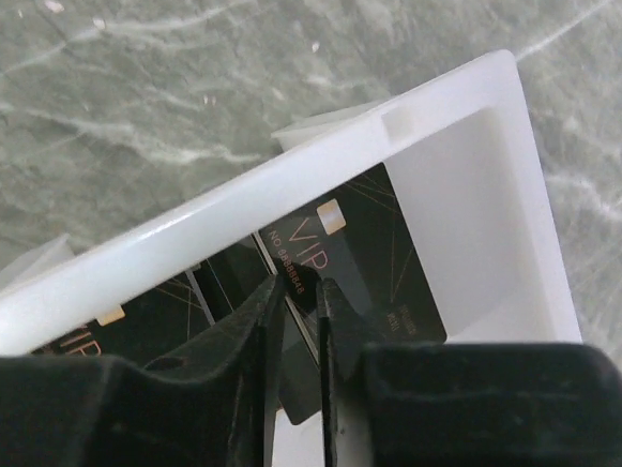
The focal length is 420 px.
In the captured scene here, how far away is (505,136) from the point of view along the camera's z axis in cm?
10.1

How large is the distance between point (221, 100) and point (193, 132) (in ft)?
0.051

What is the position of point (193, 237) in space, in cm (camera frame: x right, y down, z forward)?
(-2.3, 0.1, 8.2)

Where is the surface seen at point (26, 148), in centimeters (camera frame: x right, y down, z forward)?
(-9.4, -2.8, 13.9)

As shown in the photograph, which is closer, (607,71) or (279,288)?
(279,288)

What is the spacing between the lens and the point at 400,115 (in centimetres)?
9.0

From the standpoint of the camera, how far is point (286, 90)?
0.523 ft

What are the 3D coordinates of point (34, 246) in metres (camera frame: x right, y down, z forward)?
(-0.095, 0.005, 0.145)

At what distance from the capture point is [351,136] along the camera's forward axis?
8.8 centimetres

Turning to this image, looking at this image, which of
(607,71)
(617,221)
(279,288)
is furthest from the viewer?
(617,221)

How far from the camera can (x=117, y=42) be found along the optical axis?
140mm

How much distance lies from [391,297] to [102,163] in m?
0.112

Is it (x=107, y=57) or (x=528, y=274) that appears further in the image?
(x=107, y=57)

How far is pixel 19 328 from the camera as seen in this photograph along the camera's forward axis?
0.075 m

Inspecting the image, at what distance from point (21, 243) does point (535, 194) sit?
161 mm

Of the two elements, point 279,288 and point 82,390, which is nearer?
point 82,390

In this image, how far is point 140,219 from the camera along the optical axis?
15.3cm

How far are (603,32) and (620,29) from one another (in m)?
0.011

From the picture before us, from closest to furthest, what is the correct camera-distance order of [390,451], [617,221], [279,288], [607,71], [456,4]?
1. [390,451]
2. [279,288]
3. [456,4]
4. [607,71]
5. [617,221]

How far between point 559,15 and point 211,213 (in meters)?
0.194

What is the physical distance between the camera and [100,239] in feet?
0.494

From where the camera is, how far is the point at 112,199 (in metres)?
0.149

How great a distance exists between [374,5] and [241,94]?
63mm
